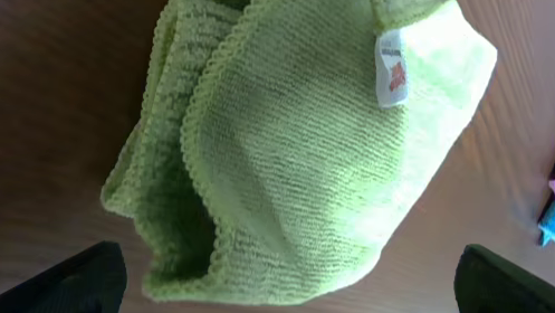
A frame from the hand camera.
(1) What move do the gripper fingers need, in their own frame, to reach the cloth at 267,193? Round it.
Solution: Left 1 cm, up 1 cm, forward 2 cm.
